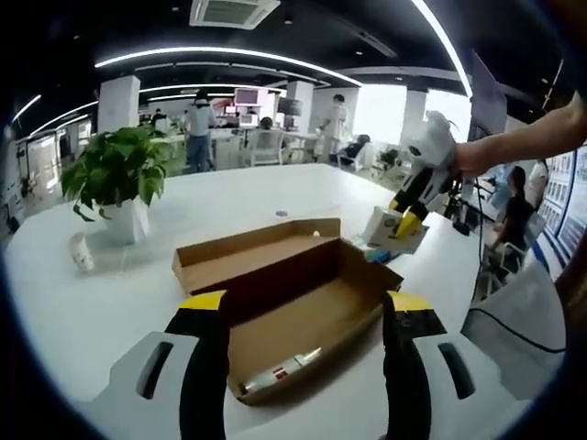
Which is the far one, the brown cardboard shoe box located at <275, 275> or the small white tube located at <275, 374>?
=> the brown cardboard shoe box
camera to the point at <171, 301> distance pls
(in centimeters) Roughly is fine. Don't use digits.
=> twenty-seven centimetres
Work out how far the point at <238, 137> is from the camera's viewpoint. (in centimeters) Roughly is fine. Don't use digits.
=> two hundred ninety-one centimetres
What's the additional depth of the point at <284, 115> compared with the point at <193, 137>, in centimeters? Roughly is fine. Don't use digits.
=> one hundred thirty-four centimetres
